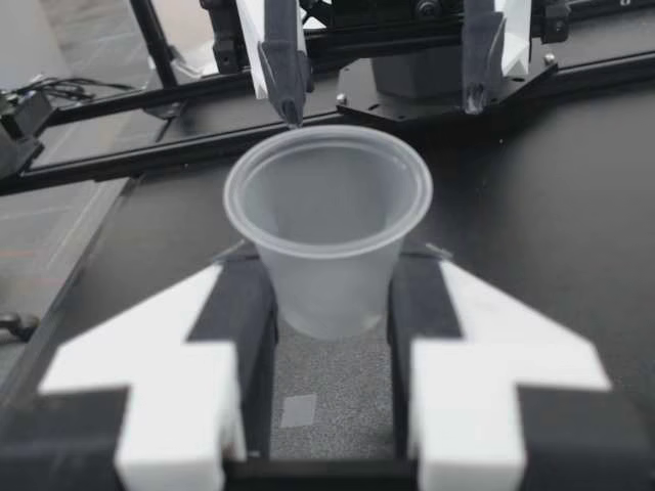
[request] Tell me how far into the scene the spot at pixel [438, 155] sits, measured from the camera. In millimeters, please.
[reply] About 556 millimeters
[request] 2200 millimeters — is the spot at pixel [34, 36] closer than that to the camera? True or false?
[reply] False
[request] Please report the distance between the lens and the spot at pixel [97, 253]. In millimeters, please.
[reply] About 559 millimeters
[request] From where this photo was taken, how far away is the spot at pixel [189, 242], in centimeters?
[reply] About 53.6 centimeters
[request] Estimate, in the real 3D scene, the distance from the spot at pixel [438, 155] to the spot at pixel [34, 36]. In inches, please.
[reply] About 134.0 inches
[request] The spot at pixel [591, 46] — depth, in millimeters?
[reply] About 652 millimeters
